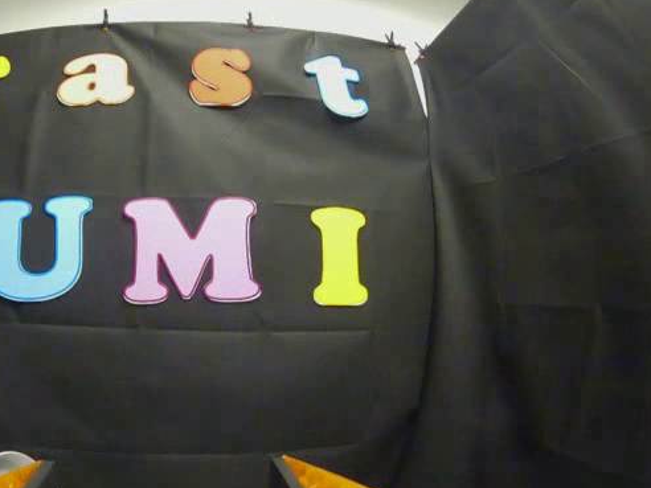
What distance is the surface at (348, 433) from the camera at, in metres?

1.064 metres

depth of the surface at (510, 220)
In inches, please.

44.8 inches

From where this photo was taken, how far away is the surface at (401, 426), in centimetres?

113.1 centimetres

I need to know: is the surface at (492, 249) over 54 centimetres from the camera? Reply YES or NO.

YES

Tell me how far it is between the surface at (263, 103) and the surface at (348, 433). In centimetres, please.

113.8 centimetres

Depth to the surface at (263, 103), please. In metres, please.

1.323 metres

